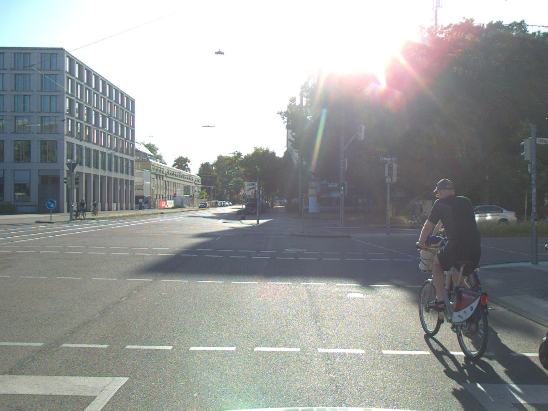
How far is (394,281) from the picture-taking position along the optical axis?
11569 mm

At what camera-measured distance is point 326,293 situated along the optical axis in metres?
9.86

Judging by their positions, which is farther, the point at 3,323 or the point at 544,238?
the point at 544,238

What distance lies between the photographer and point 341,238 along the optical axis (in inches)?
911

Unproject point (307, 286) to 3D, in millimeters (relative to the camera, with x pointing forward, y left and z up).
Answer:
(10722, -654, -1491)

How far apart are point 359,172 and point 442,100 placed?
8353 mm

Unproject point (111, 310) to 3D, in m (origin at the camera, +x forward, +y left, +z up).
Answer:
(8.12, 2.35, -1.44)

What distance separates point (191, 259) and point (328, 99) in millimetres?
35794

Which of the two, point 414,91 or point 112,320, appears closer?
point 112,320

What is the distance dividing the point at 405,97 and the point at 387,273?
31.3m

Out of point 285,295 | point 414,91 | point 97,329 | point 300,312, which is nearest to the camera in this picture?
point 97,329

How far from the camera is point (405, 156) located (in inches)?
1675

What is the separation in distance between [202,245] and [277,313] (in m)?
12.0

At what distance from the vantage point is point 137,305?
28.0ft

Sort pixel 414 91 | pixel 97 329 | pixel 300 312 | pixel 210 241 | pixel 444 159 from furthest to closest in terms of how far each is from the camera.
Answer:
pixel 414 91 > pixel 444 159 > pixel 210 241 > pixel 300 312 > pixel 97 329

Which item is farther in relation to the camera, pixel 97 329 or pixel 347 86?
pixel 347 86

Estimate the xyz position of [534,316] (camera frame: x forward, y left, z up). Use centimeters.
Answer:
(801, -384, -157)

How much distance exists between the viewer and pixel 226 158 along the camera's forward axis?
7940 cm

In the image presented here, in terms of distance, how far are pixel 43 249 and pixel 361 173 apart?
30.8 meters

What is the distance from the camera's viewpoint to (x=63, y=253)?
1639cm

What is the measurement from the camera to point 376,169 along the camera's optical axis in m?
43.5

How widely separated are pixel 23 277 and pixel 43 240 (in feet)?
37.0

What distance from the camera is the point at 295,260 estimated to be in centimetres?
1530
